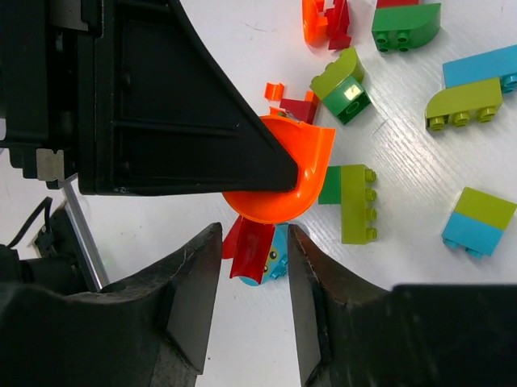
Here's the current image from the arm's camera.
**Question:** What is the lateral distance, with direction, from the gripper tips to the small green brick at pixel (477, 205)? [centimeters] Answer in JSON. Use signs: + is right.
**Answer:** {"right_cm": 14.8}

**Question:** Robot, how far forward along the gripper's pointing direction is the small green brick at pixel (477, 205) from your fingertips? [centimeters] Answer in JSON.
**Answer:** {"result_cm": 4.9}

